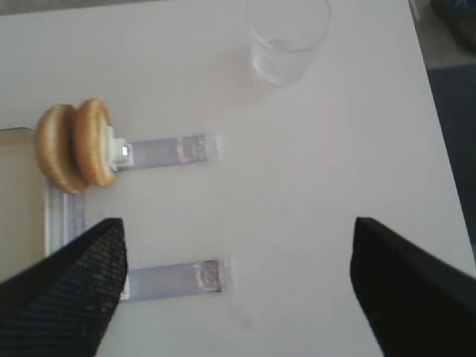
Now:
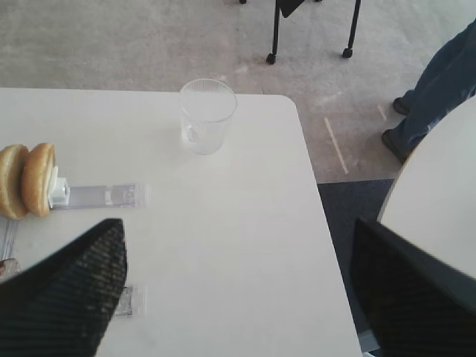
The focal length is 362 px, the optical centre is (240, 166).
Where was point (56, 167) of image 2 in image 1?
[110, 128]
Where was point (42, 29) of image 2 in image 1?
out of view
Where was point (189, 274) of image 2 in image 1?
[279, 243]
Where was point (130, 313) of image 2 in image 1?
[219, 289]
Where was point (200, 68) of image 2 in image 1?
out of view
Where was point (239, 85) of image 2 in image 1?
out of view
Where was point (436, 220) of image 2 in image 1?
out of view
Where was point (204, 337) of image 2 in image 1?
[302, 315]
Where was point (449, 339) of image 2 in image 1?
on the gripper
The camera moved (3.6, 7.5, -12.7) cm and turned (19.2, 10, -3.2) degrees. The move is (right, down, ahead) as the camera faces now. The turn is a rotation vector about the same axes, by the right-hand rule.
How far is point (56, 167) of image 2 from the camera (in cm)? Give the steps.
Match in image 1: (110, 128)
Lens distortion: small
With the camera's turn undone = (110, 128) rotated by (-19.2, -10, 3.2) degrees = (28, 243)
Disparity in y = 243 - 167 = 76 px
Pixels from centre = 243 - 166 = 77 px
Depth = (focal length * move down - pixels from centre * move ahead) / disparity = (362 * 7.5 - 77 * (-12.7)) / 76 = (2715 - (-977.9)) / 76 = 3692.9 / 76 = 48.6 cm
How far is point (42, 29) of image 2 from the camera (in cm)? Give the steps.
Match in image 1: out of view, so can't triangulate
Depth: about 184.1 cm
